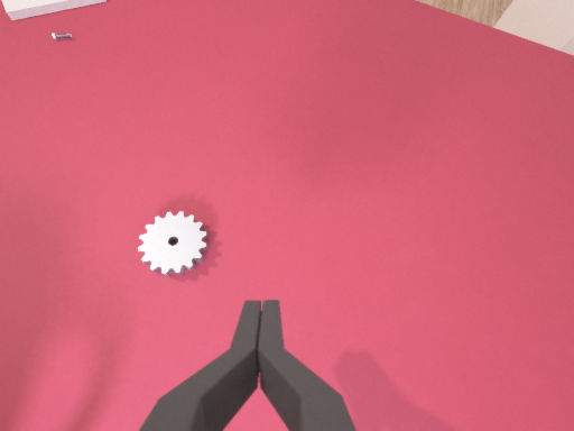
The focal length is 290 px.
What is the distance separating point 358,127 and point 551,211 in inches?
7.42

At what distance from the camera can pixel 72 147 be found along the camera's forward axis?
231 millimetres

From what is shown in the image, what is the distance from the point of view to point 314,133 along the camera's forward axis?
0.27 m

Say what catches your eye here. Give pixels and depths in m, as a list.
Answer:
- gear [168,236]: 0.198 m
- bolt [61,36]: 0.274 m

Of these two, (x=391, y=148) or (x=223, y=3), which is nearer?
(x=391, y=148)

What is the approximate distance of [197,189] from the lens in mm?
229

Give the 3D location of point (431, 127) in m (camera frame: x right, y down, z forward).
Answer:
(0.143, -0.087, 0.284)

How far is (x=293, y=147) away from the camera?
0.26 m

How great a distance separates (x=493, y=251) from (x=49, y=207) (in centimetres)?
34.6

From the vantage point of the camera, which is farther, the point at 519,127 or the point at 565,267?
the point at 519,127

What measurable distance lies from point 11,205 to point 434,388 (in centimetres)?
32.0

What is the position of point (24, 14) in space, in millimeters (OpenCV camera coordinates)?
(-258, -197, 281)

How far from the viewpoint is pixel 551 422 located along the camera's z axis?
0.19 m

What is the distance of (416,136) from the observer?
0.909ft

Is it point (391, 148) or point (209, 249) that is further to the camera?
point (391, 148)

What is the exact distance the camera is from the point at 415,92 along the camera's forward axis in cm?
30.2

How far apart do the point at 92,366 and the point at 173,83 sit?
23.7 cm

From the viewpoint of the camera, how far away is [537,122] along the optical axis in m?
0.30
